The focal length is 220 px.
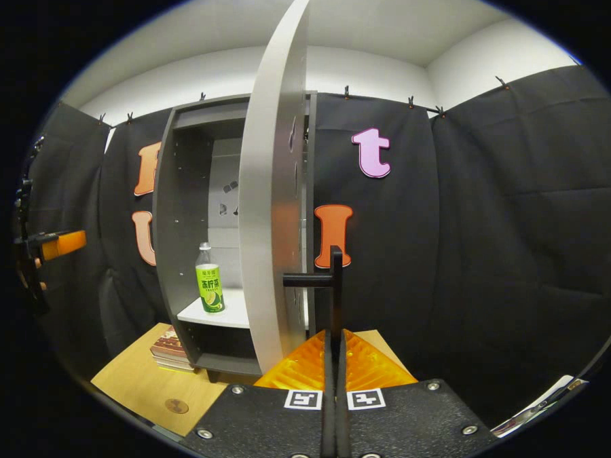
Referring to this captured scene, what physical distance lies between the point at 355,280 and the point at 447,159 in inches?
9.96

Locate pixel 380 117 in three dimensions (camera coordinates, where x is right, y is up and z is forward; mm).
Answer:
(107, 192, 274)

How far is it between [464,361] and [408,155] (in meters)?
0.365

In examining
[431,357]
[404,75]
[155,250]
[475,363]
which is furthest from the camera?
[404,75]

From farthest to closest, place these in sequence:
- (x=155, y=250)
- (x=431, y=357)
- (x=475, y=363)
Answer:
(x=431, y=357) > (x=475, y=363) > (x=155, y=250)

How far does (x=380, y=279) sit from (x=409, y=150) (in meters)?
0.219

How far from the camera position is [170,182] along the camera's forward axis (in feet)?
0.451

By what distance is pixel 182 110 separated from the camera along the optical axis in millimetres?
124

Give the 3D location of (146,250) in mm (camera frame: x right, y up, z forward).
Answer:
(-243, -35, 264)

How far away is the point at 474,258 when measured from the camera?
0.222 meters

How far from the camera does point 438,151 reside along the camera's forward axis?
28.1cm

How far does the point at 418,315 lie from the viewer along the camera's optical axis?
28.3 cm

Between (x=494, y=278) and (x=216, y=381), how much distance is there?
33.8 centimetres

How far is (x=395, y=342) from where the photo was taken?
11.33 inches

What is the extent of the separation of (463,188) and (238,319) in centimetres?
32.2

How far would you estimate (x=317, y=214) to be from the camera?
276 mm

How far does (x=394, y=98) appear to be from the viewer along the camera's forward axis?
41.1 cm

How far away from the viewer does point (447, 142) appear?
0.871ft

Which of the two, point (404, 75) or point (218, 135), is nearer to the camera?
point (218, 135)

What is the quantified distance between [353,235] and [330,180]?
0.088m

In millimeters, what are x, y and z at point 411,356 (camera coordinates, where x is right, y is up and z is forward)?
(179, -257, 288)

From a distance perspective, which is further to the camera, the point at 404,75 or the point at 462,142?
the point at 404,75

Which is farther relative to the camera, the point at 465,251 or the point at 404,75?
the point at 404,75
